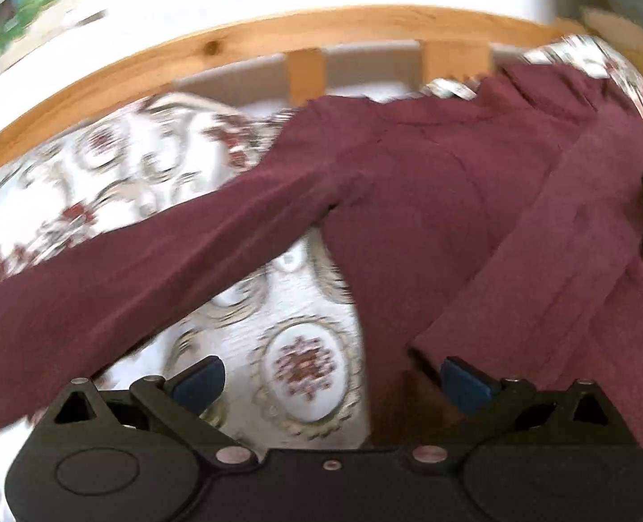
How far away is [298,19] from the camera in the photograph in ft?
1.06

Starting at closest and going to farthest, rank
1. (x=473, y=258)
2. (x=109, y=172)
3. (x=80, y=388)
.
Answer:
1. (x=80, y=388)
2. (x=473, y=258)
3. (x=109, y=172)

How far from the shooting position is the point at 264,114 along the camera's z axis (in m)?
0.40

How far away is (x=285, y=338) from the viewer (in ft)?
0.68

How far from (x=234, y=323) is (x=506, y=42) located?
52.6 centimetres

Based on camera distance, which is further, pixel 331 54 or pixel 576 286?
pixel 331 54

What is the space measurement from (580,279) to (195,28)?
50.7 cm

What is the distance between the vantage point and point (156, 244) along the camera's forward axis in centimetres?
23.9

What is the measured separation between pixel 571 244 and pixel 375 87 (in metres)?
0.34

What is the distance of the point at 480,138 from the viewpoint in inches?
11.27

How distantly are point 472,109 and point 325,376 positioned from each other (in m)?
0.33

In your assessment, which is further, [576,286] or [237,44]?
[237,44]

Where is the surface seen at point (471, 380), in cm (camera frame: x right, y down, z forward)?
(5.3, 4.2, 10.4)

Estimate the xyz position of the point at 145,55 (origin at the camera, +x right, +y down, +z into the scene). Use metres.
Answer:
(-0.211, -0.248, 0.304)

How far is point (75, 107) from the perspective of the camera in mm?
306

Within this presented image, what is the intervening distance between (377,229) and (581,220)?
16.8 centimetres

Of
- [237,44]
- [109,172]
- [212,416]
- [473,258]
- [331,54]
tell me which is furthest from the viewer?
[331,54]

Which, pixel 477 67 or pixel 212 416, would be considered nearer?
pixel 212 416

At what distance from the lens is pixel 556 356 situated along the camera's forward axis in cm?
16.4

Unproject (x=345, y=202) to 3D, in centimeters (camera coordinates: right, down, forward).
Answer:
(1.8, -4.6, 25.9)

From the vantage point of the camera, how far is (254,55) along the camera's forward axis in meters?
0.34

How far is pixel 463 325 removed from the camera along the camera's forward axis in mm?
185

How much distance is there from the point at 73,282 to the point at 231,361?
0.14 m
